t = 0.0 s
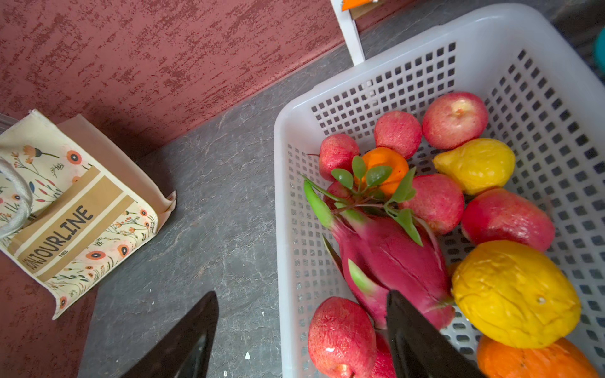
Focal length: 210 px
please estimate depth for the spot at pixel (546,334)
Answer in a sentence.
In camera coordinates, the spot at pixel (546,334) has a depth of 13.6 centimetres.
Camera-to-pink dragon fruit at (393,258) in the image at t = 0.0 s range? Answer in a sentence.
Relative to the camera, the pink dragon fruit at (393,258) in the image at t = 0.0 s sits at a depth of 17.8 centimetres.
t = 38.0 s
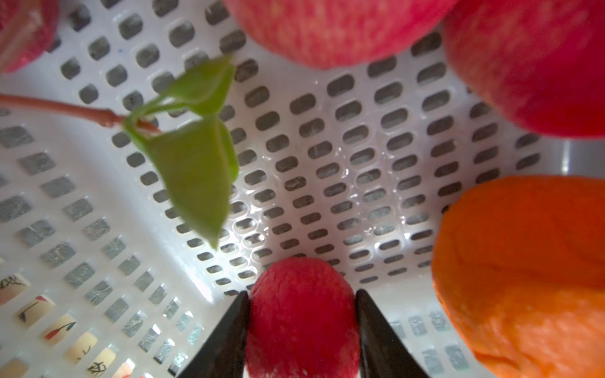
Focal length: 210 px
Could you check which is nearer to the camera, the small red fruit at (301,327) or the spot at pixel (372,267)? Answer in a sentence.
Of the small red fruit at (301,327) and the spot at pixel (372,267), the shallower in depth is the small red fruit at (301,327).
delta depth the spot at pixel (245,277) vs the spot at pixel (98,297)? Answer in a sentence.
The camera's distance to the spot at pixel (245,277) is greater than its distance to the spot at pixel (98,297) by 3.5 centimetres.
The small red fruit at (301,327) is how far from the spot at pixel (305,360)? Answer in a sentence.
Measured point to point, the spot at pixel (305,360) and the small red fruit at (301,327) are 0.9 centimetres apart.
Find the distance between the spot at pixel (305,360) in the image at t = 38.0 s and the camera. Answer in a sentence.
The z-distance from the camera to the spot at pixel (305,360) in the image at t = 38.0 s is 7.0 centimetres.
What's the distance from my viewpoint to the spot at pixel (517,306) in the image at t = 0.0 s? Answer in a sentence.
The range from the camera to the spot at pixel (517,306) in the image at t = 0.0 s is 14.0 centimetres.
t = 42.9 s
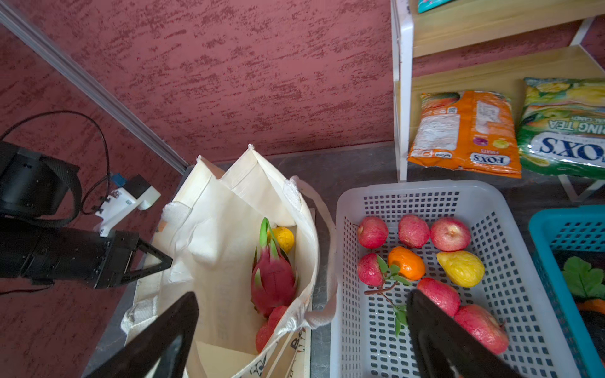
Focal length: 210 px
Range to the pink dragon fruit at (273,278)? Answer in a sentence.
Relative to the camera, the pink dragon fruit at (273,278) sits at a depth of 39.4 centimetres.
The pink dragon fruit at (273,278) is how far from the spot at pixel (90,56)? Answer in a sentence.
Measured point to point, the spot at pixel (90,56) and the pink dragon fruit at (273,278) are 69.3 centimetres apart.
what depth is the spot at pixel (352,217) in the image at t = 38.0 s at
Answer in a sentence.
Looking through the camera, the spot at pixel (352,217) in the image at t = 38.0 s is about 10.4 centimetres away.
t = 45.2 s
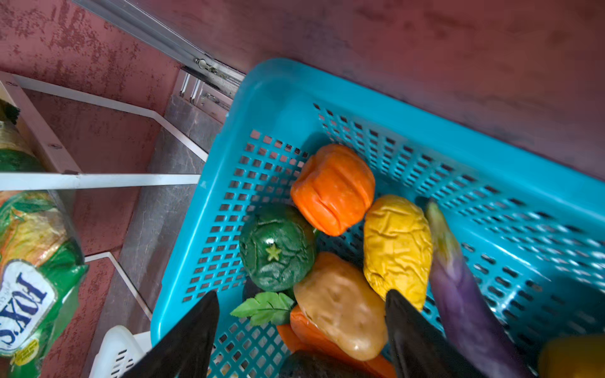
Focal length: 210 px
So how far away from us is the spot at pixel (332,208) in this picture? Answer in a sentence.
The spot at pixel (332,208) lies at roughly 16.1 centimetres from the camera.
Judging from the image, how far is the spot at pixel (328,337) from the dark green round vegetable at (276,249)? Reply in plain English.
Straight-line distance, the spot at pixel (328,337) to the dark green round vegetable at (276,249): 8.2 centimetres.
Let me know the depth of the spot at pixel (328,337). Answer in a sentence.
The spot at pixel (328,337) sits 17.2 centimetres from the camera.
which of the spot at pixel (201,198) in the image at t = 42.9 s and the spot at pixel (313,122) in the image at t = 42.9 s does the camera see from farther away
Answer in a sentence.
Comparing the spot at pixel (313,122) in the image at t = 42.9 s and the spot at pixel (201,198) in the image at t = 42.9 s, the more distant object is the spot at pixel (313,122) in the image at t = 42.9 s.
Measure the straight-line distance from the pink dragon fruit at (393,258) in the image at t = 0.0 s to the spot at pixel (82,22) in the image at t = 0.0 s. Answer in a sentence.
Measured point to point, the pink dragon fruit at (393,258) in the image at t = 0.0 s and the spot at pixel (82,22) in the image at t = 0.0 s are 57.6 centimetres apart.
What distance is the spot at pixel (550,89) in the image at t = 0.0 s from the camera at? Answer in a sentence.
The spot at pixel (550,89) in the image at t = 0.0 s lies at roughly 16.8 centimetres from the camera.
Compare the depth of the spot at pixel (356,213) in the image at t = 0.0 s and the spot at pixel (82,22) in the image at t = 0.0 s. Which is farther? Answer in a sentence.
Comparing the spot at pixel (356,213) in the image at t = 0.0 s with the spot at pixel (82,22) in the image at t = 0.0 s, the object at greater depth is the spot at pixel (82,22) in the image at t = 0.0 s.
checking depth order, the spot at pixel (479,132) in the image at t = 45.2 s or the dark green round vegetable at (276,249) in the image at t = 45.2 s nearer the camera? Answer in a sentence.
Between the spot at pixel (479,132) in the image at t = 45.2 s and the dark green round vegetable at (276,249) in the image at t = 45.2 s, the lens is nearest to the spot at pixel (479,132) in the image at t = 45.2 s.
